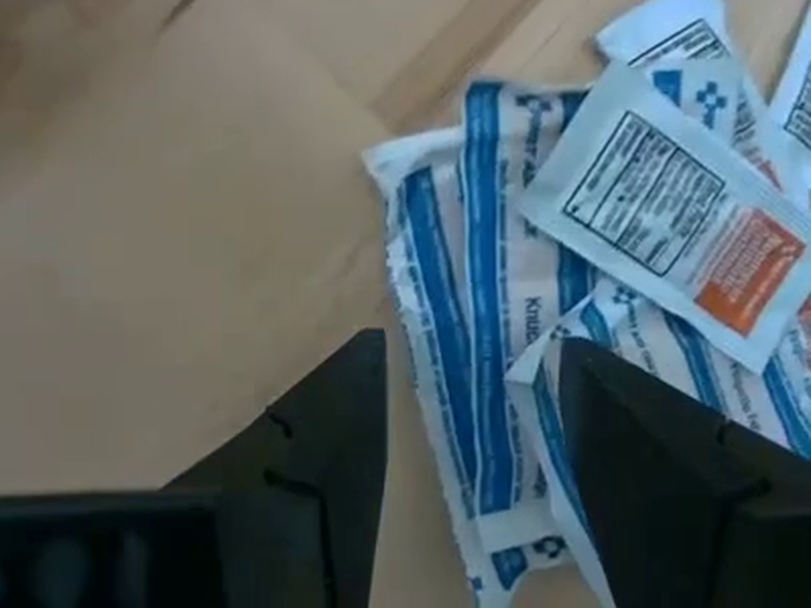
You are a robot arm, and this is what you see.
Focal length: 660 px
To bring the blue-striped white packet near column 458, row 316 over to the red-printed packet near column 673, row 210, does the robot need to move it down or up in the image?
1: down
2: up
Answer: 2
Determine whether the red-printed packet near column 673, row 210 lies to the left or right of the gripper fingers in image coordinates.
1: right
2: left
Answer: 1
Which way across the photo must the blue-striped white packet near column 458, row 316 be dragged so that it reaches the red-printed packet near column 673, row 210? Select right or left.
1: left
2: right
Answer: 2
